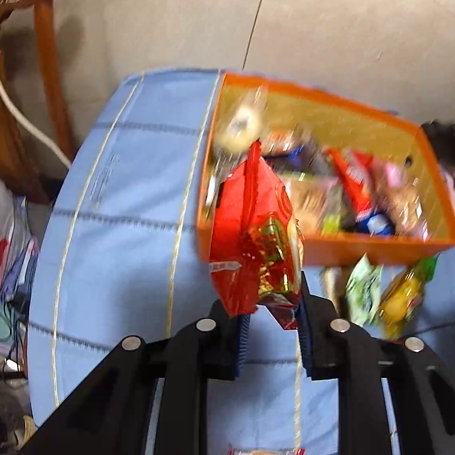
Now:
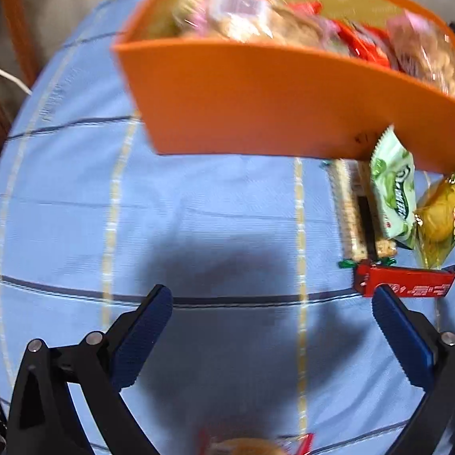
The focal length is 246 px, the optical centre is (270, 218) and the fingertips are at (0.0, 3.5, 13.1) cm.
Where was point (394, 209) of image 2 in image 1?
[361, 306]
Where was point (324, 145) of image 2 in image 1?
[320, 263]
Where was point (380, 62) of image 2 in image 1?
[363, 200]
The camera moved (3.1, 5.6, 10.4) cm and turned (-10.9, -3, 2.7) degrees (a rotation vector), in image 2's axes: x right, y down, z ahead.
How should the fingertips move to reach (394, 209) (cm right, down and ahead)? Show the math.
Match in image 1: (361, 306)
Lens distortion: too large to triangulate
Depth by eye ≈ 17.4 cm
Right of the camera ≈ 9.6 cm
Down from the camera ≈ -0.7 cm
Offset = (right, down, depth) - fingertips = (9.6, -0.7, 17.4) - (0.0, 3.5, 13.1) = (9.6, -4.2, 4.3) cm
Would the fingertips close on that exact spot? no
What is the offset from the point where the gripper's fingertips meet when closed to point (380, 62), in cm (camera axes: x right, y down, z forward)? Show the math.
Match in image 1: (363, 200)
Lens distortion: too large to triangulate
Depth by eye ≈ 16.9 cm
Right of the camera ≈ 9.7 cm
Down from the camera ≈ -13.8 cm
Offset = (right, down, depth) - fingertips = (9.7, -13.8, 16.9) - (0.0, 3.5, 13.1) = (9.7, -17.3, 3.8) cm
Would the fingertips close on that exact spot? no
